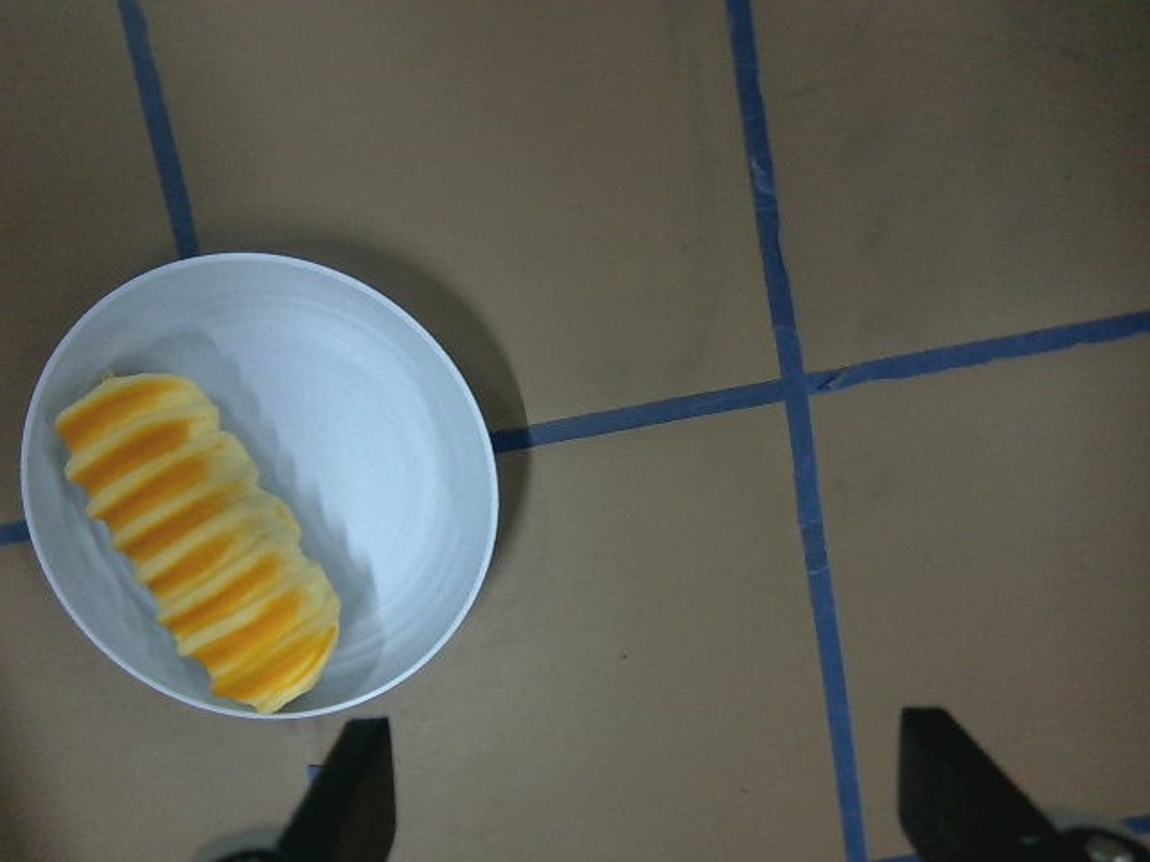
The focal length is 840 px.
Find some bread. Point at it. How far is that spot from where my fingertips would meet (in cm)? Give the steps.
Where the fingertips would meet: pixel (640, 731), depth ≈ 16.0 cm
Bread: pixel (196, 537), depth ≈ 33.4 cm
Ahead = object depth − fingertip depth = 33.4 − 16.0 = 17.4 cm
Right of the fingertips ≈ -16.4 cm
Down from the fingertips ≈ -1.5 cm
Distance = √(ahead² + right² + down²) = √(17.4² + (-16.4)² + (-1.5)²) = 24.0 cm
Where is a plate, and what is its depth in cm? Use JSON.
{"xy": [398, 449], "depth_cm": 37.1}
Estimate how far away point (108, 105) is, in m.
0.34
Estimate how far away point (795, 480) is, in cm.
37.1
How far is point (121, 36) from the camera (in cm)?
33.9
